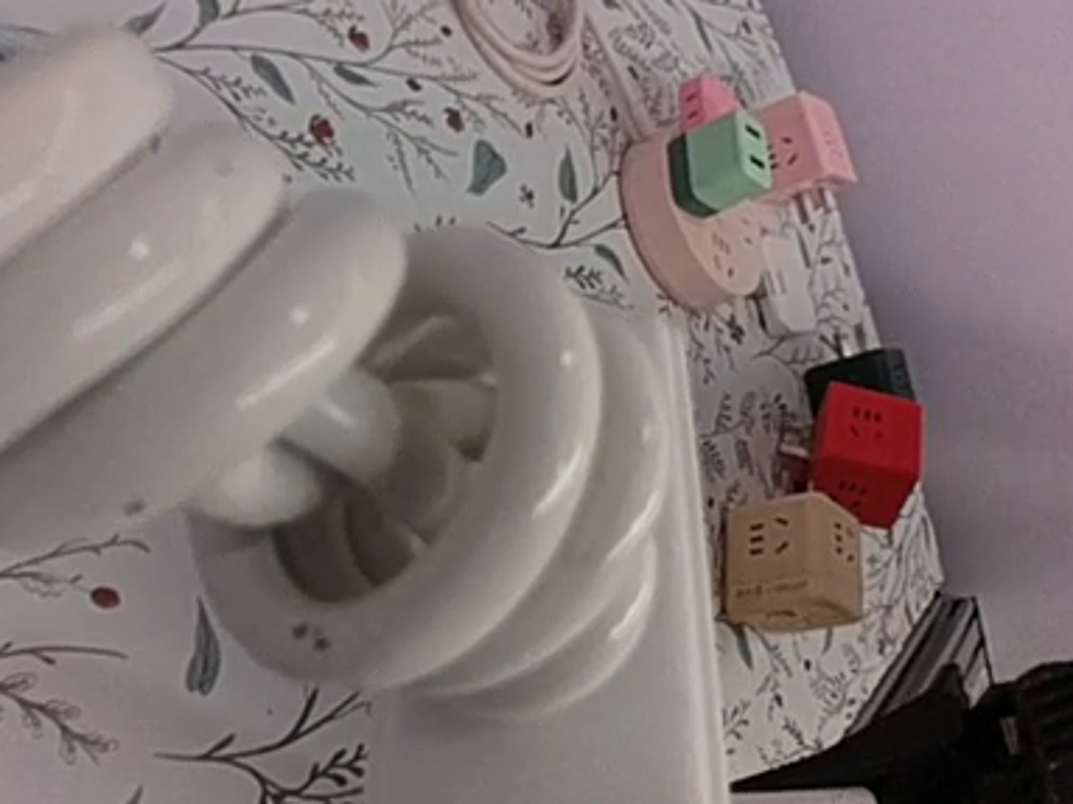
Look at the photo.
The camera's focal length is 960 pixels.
Query: Determine the distance from the red cube socket @ (867, 432) to the pink cube @ (802, 130). No need to be exact. Don't use digits.
Result: two hundred four millimetres
Query: Planning a pinch grasp: is the green cube @ (715, 163) narrower than the 70 millimetres finger gap? Write 1 for yes and 0 for no.
Result: 1
Query: Guess how far the red cube socket is from the lens. No need to be exact. Don't use digits.
Result: five hundred eighteen millimetres
Query: Along the viewing direction, how far away is the green cube @ (715, 163)? No need to be exact. Don't use digits.
Result: four hundred forty-nine millimetres
